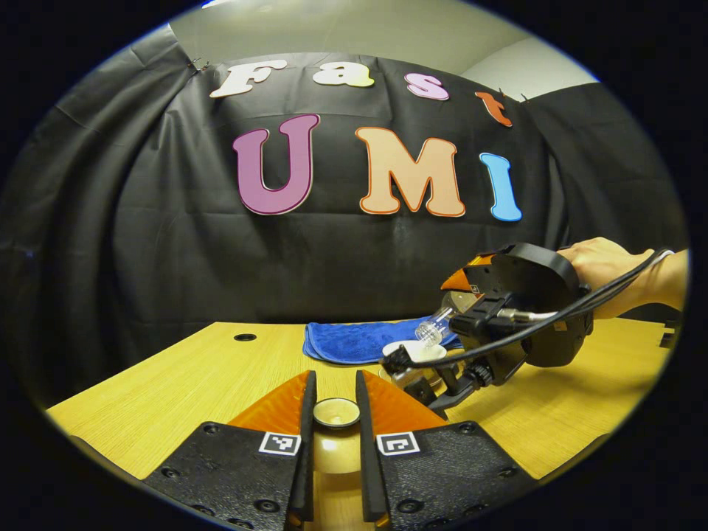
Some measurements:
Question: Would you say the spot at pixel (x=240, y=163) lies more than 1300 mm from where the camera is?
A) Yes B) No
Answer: B

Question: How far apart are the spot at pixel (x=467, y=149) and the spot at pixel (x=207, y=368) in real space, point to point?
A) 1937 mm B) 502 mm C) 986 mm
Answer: C

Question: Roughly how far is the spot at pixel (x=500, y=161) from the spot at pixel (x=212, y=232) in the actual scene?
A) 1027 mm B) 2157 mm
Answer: A

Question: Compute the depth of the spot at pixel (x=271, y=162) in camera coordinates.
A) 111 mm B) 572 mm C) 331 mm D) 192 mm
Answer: B

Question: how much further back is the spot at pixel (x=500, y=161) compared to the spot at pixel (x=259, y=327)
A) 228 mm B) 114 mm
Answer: B

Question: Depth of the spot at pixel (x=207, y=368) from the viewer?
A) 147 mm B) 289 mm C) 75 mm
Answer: B

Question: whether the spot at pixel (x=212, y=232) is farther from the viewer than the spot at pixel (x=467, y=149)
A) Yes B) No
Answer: B

